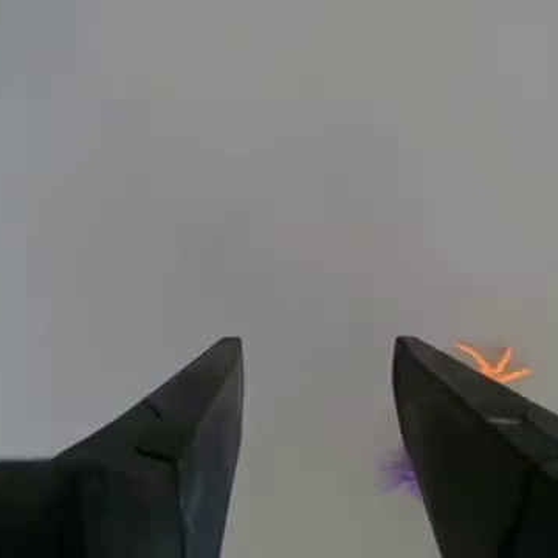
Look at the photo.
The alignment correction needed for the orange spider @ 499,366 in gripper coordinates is 6 cm right and 3 cm down.
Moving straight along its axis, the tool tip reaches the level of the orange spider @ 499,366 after 5 cm.
